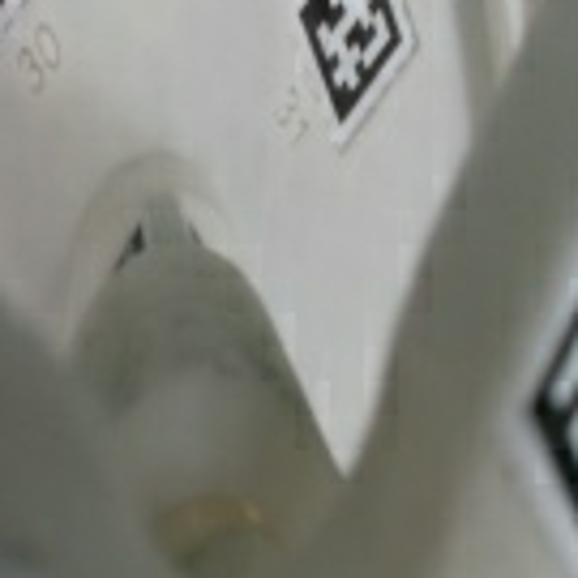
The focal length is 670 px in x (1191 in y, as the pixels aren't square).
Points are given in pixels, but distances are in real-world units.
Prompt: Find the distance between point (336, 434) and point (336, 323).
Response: 0.7 inches.

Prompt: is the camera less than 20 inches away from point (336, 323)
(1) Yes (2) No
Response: 1

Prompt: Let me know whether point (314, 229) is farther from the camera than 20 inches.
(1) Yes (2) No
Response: 2

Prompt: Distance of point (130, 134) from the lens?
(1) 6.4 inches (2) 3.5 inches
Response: 1

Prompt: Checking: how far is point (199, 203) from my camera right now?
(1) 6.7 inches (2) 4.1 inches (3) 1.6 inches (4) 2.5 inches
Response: 1

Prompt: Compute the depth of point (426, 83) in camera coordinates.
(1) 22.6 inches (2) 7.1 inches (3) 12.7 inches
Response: 2

